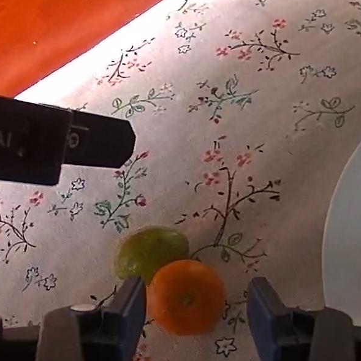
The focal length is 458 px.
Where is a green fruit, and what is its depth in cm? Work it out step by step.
Position in the image: (151, 250)
Endpoints: (114, 274), (178, 232)
Span in the image = √((178 - 114)² + (274 - 232)²) = 77 px
Actual span ≈ 3.6 cm
Distance from the camera = focal length · actual span / span in the image = 458 · 3.6 / 77 = 21.4 cm
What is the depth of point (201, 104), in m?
0.282
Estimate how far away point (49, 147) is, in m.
0.112
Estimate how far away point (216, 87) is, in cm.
28.8
